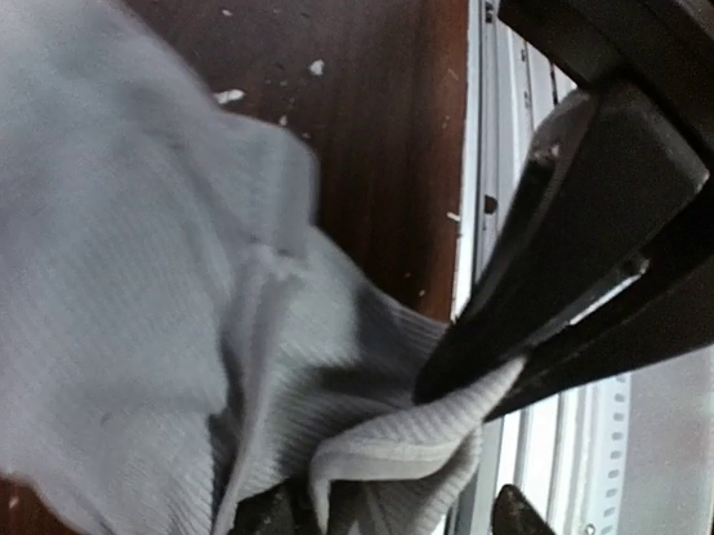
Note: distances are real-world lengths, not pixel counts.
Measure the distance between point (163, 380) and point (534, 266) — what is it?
7.2 cm

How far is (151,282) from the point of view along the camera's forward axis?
0.08 m

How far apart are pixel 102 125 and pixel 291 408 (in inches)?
2.93

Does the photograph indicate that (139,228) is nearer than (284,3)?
Yes

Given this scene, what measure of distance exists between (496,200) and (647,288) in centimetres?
12.1

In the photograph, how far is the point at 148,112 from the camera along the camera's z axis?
0.08 metres

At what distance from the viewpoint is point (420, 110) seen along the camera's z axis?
15.0 cm

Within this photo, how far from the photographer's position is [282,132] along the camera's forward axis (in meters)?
0.11

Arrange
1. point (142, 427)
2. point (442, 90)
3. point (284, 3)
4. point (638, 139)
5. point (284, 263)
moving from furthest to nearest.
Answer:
point (442, 90) > point (284, 3) > point (284, 263) > point (142, 427) > point (638, 139)

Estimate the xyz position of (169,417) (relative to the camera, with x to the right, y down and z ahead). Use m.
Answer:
(-0.038, 0.029, 0.077)

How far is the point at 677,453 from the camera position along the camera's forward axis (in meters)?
0.28

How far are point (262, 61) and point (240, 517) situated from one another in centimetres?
11.6

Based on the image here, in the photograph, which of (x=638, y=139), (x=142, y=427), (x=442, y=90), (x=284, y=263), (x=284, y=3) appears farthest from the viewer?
(x=442, y=90)

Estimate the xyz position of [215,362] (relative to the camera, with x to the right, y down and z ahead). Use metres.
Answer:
(-0.029, 0.019, 0.085)

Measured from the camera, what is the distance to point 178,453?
77mm

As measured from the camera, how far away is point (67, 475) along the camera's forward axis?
0.06 metres

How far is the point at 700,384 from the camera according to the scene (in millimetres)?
349

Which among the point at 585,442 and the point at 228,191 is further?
the point at 585,442

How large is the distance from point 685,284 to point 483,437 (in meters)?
0.11

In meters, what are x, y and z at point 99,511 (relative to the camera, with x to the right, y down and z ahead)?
(-0.052, 0.047, 0.067)

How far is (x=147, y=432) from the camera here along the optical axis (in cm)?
7.5
